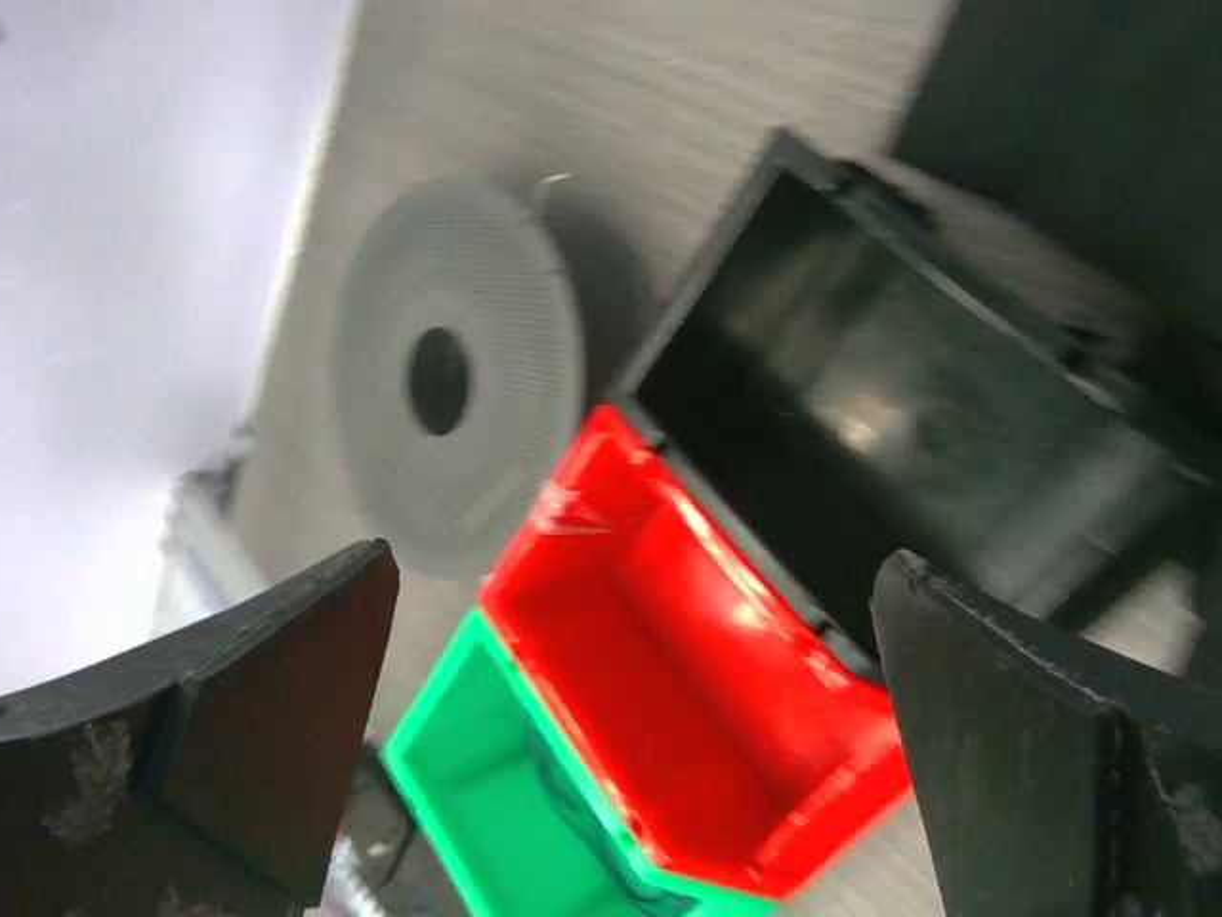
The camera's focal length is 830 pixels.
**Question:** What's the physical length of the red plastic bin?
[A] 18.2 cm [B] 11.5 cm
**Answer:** A

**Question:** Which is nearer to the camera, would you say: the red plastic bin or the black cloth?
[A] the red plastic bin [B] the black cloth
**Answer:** B

